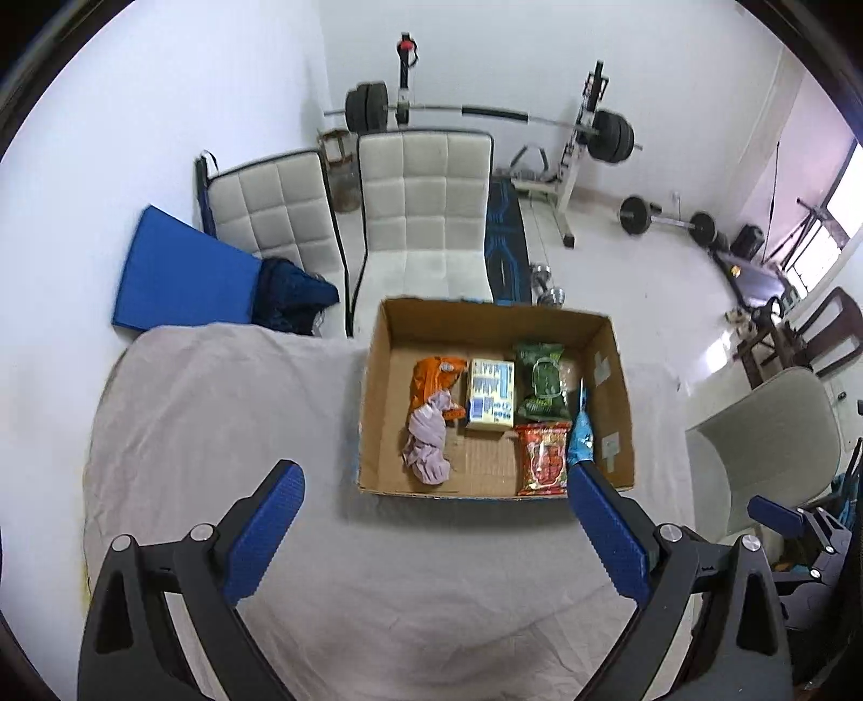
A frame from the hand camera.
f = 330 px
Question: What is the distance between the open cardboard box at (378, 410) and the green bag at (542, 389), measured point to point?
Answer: 22.7 cm

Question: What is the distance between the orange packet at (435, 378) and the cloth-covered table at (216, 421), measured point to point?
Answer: 36.1 cm

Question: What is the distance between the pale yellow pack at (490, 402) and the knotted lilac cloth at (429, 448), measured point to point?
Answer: 10.2 cm

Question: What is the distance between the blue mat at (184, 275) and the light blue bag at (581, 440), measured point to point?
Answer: 92.7 cm

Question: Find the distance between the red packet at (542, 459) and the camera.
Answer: Its depth is about 41.4 cm.

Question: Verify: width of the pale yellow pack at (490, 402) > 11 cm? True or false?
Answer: False.

